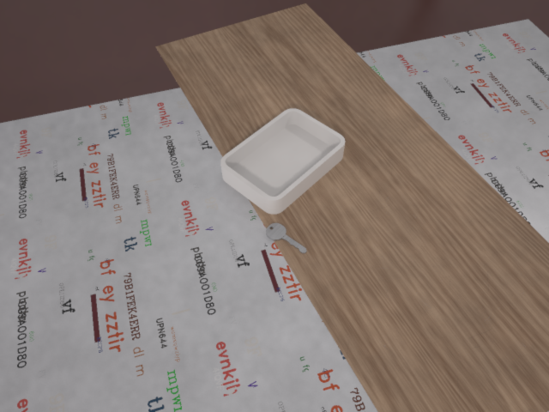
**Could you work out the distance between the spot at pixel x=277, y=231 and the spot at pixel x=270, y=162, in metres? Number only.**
0.105

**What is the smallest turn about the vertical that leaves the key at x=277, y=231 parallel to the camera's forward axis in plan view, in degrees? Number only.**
50

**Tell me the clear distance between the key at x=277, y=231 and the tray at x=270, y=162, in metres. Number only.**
0.015

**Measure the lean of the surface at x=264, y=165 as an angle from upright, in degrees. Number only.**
90

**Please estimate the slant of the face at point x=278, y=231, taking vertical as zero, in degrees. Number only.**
90

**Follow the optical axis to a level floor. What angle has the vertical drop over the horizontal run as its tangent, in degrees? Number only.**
52

